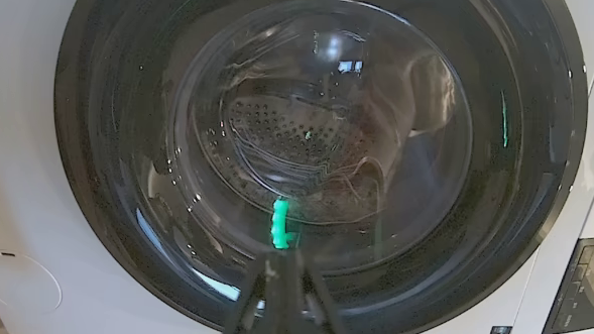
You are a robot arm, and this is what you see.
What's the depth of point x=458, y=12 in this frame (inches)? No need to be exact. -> about 15 in
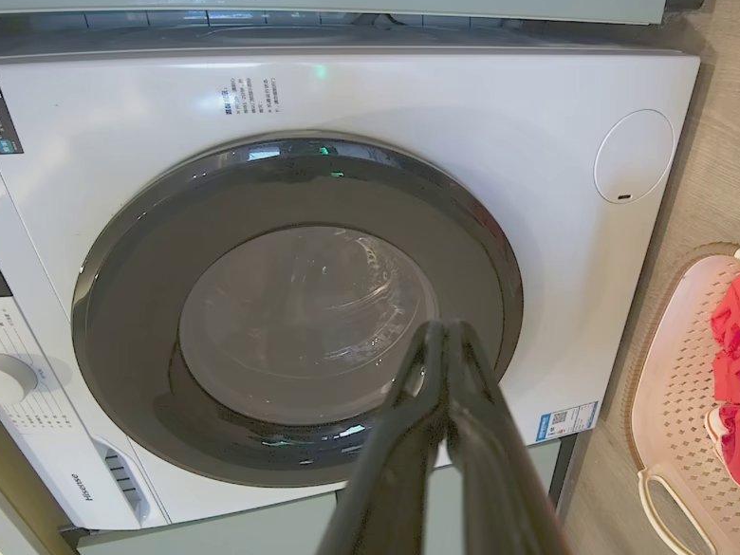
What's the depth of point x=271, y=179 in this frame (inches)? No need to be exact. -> about 17 in
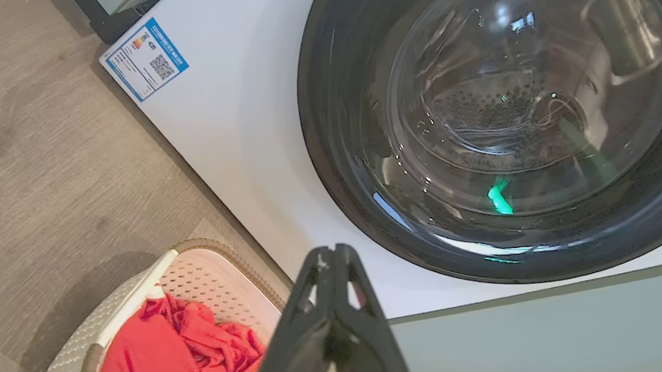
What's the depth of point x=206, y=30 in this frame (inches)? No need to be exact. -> about 19 in
